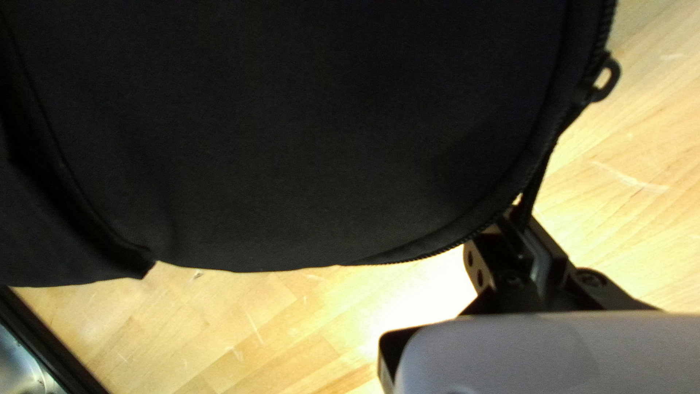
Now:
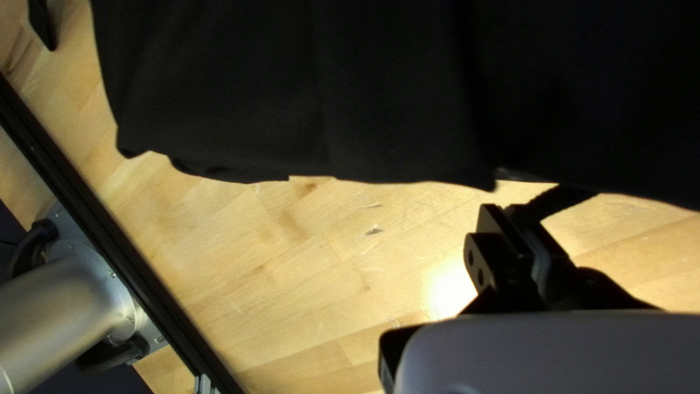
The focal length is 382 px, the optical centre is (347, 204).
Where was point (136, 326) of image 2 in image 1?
[46, 388]
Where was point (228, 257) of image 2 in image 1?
[105, 313]
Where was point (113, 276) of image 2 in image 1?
[18, 344]
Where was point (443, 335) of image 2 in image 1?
on the gripper
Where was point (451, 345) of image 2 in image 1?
on the gripper
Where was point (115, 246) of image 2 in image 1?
[17, 316]
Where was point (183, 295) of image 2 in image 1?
[81, 353]
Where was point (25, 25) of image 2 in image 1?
out of view
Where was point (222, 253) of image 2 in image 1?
[100, 311]
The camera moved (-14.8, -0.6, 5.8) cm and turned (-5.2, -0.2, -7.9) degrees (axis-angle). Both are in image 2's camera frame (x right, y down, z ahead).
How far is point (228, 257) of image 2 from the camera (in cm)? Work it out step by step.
Match in image 1: (105, 313)
Lens distortion: small
With the camera's turn undone = (105, 313) rotated by (5.2, 0.2, 7.9) degrees = (101, 243)
Parallax in x = 101 - 228 = -127 px
Pixels from centre = 101 - 347 = -246 px
Depth = (focal length * move right - pixels from centre * move ahead) / parallax = (382 * (-14.8) - (-246) * 5.8) / (-127) = (-5653.6 - (-1426.8)) / (-127) = -4226.8 / (-127) = 33.3 cm
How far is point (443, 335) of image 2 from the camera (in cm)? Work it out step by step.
Match in image 1: it moves with the camera, so can't triangulate
Depth: about 7.7 cm
